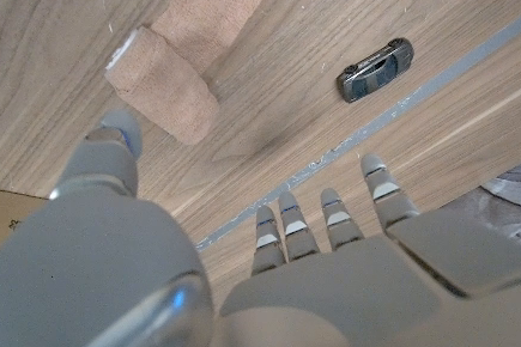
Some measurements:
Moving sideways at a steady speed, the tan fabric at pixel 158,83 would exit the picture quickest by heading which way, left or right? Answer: Left.
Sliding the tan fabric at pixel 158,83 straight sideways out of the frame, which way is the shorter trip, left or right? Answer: Left.
